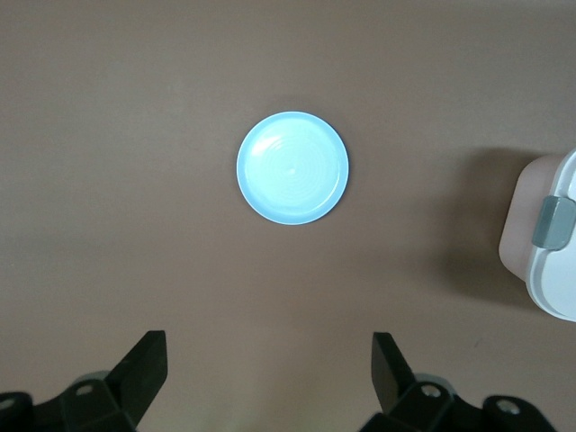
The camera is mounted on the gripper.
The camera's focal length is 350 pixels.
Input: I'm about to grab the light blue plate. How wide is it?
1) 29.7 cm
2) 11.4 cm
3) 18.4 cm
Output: 3
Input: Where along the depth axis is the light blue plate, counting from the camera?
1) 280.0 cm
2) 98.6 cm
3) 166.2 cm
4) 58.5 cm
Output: 4
